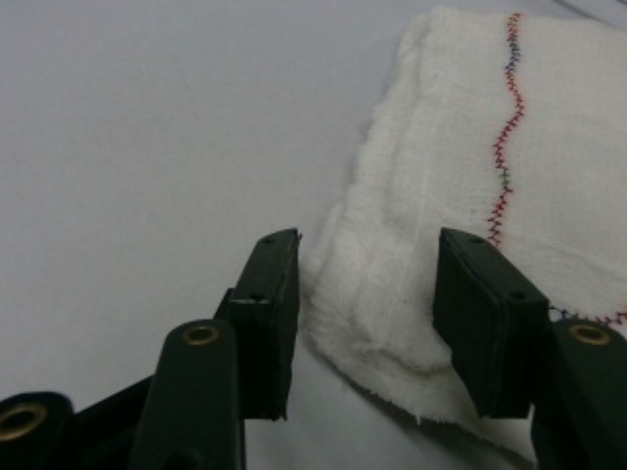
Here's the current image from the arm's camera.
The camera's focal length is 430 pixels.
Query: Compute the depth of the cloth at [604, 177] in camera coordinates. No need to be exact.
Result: 11 centimeters from the camera.
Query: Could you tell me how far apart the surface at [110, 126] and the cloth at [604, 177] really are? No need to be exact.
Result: About 17 centimeters, straight-line.
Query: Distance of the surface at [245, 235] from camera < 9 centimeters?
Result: Nope
